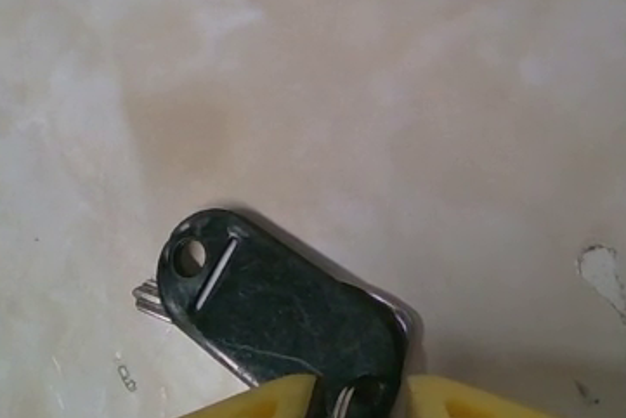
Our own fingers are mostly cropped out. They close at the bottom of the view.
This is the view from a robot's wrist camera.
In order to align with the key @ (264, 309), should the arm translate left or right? Left
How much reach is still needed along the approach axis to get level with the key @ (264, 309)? 0.022 m
